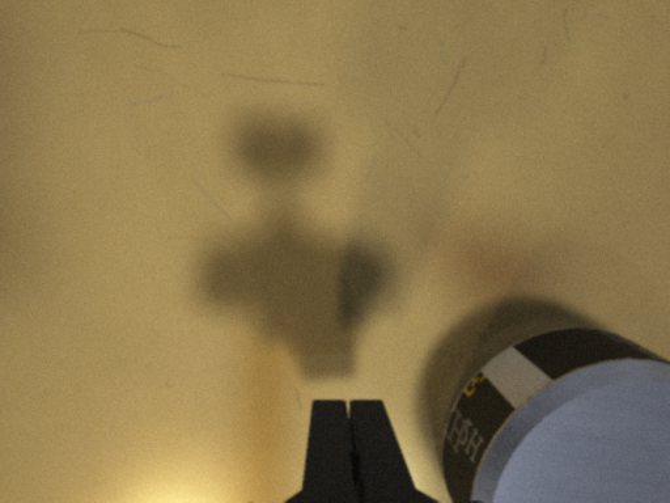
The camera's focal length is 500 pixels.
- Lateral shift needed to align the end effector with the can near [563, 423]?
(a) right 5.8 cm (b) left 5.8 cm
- (a) right 5.8 cm
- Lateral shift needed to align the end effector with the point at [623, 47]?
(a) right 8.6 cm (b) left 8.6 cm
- (a) right 8.6 cm
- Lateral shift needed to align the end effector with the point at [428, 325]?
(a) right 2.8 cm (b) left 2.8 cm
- (a) right 2.8 cm
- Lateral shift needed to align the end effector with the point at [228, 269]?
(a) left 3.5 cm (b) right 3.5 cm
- (a) left 3.5 cm
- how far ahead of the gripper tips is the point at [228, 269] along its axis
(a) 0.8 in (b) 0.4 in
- (a) 0.8 in
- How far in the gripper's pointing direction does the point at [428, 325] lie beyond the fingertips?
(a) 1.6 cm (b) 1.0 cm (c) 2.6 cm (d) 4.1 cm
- (c) 2.6 cm
